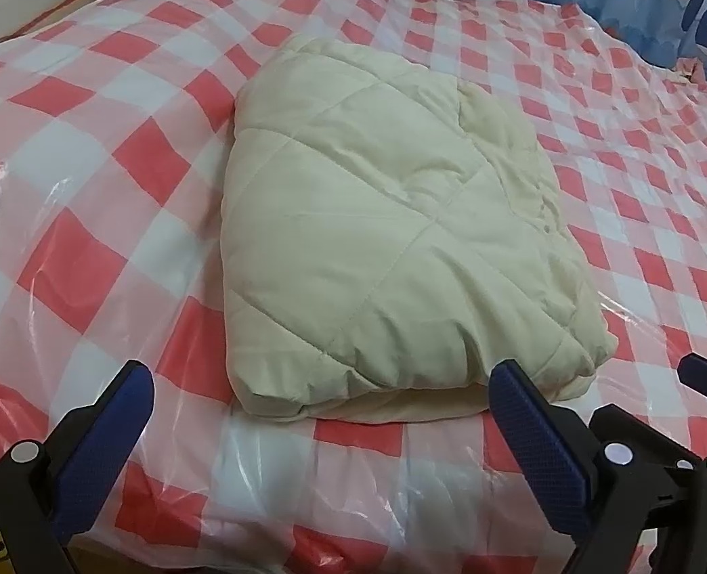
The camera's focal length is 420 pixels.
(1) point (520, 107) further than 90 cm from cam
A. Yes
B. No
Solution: B
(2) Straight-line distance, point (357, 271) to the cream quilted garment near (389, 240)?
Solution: 2.3 cm
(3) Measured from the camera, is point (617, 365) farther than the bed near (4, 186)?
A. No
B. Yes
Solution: B
